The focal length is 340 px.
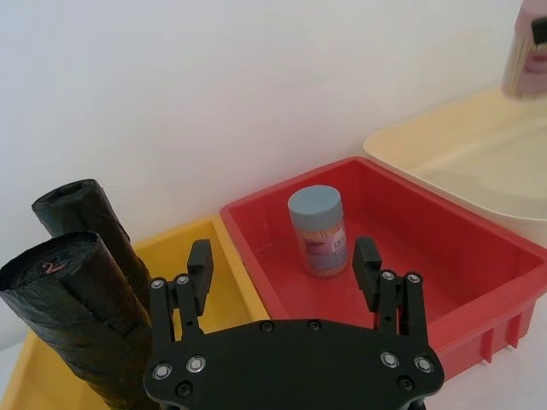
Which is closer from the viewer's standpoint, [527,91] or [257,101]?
[527,91]

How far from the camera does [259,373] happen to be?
0.099m

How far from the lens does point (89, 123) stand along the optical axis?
1.018 feet

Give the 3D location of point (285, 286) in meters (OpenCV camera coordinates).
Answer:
(0.013, 0.080, 0.337)

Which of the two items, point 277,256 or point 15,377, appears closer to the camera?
point 15,377

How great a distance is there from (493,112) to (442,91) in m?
0.089

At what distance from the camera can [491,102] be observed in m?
0.495

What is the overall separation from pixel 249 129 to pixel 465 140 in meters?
0.336

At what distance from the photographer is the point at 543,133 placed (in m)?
0.497

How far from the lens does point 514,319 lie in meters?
0.213

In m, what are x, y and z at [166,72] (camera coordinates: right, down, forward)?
(-0.102, -0.129, 0.321)

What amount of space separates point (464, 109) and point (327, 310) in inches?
14.66

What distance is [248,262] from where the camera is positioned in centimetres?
28.3

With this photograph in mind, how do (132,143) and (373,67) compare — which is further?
(373,67)

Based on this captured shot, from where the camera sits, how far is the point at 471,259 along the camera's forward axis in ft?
0.902

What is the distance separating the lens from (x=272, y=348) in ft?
0.349

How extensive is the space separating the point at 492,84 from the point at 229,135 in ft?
1.389

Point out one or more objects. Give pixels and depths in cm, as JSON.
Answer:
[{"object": "garbage bag", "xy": [73, 325], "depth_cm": 15.3}]
